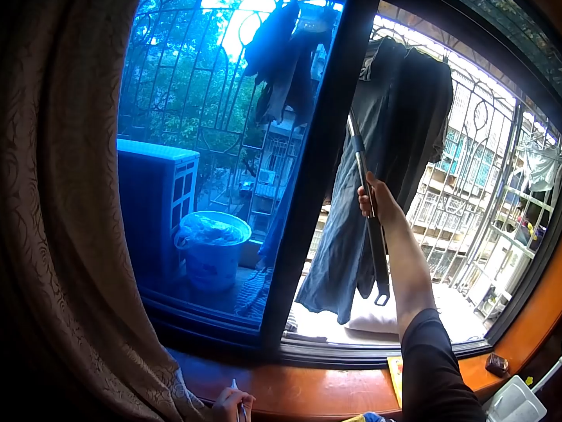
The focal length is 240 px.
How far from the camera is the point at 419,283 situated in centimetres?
32.4

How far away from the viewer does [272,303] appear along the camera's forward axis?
23.61 inches

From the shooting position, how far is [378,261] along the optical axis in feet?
1.64

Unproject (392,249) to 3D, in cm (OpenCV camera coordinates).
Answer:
(21.2, 7.5, 42.4)

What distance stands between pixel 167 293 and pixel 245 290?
33.4 centimetres

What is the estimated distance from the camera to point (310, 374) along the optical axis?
0.64 meters

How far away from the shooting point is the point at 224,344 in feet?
2.12

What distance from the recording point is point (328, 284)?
0.78m

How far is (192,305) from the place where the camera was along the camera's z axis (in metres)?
0.68

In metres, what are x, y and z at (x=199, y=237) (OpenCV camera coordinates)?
(-0.284, 0.090, 0.802)

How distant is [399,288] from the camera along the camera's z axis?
1.166 ft

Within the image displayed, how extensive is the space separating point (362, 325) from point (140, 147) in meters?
1.14

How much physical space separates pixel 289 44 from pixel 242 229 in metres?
0.70

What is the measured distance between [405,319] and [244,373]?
0.55 m

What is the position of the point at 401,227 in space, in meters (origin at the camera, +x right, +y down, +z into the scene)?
(0.234, 0.032, 0.429)

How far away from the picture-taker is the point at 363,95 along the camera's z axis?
2.205 ft
